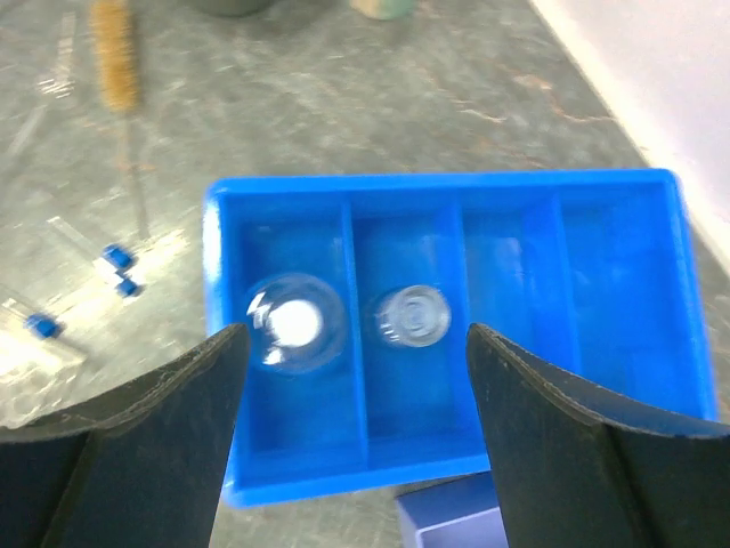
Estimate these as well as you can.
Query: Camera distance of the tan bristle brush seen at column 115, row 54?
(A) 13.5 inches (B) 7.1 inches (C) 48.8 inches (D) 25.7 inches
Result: A
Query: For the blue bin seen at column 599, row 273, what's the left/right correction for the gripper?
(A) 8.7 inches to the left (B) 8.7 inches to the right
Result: B
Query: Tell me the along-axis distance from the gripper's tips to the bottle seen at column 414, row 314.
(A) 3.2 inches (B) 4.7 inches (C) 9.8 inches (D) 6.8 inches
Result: A
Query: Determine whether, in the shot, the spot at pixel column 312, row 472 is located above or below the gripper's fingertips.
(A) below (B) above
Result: A
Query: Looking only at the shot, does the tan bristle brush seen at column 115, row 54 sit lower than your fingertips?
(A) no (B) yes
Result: A
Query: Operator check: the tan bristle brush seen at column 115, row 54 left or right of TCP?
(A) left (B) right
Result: A
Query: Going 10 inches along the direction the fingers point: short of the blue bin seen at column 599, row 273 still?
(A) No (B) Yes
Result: A
